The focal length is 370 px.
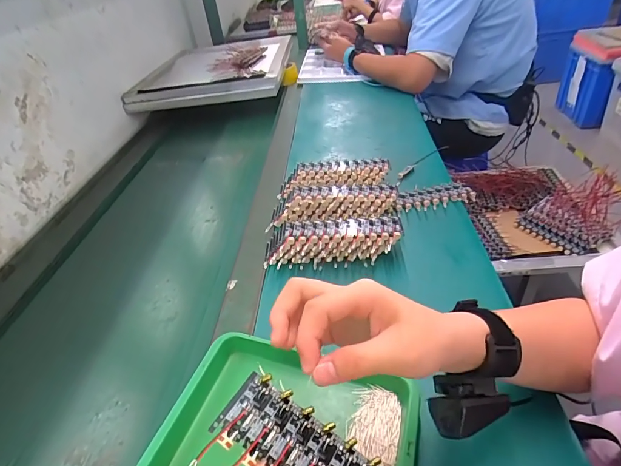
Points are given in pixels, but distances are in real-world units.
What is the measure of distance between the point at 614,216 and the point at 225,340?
0.88 m

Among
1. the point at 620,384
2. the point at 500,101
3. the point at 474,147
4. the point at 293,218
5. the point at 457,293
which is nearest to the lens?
the point at 620,384

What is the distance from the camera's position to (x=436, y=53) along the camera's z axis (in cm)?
94.2

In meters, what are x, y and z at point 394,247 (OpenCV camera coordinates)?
(0.115, 0.020, 0.507)

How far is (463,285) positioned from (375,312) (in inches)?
11.47

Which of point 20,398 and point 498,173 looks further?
point 498,173

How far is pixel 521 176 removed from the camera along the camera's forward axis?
100.9 cm

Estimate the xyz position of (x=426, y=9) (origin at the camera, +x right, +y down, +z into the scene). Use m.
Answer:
(0.289, -0.555, 0.917)

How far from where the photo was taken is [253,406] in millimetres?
219

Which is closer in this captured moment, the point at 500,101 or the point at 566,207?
the point at 566,207

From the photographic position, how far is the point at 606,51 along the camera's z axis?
176.0 centimetres

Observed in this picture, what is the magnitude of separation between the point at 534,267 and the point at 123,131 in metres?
1.07

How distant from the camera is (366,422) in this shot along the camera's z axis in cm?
34.0

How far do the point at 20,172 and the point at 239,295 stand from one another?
1.668 ft

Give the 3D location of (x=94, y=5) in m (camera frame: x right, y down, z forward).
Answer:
(-0.541, -0.570, 0.924)

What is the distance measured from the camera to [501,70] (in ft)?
3.48

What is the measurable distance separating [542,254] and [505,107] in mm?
533

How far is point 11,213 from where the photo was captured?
2.125 feet

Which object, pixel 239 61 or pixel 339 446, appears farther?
pixel 239 61

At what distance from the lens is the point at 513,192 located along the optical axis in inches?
38.21

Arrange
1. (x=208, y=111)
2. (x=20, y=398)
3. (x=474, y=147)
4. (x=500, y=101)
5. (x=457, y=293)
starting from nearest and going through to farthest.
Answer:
(x=457, y=293) → (x=20, y=398) → (x=208, y=111) → (x=500, y=101) → (x=474, y=147)

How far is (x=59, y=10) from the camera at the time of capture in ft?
2.64

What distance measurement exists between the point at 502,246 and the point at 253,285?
62.3cm
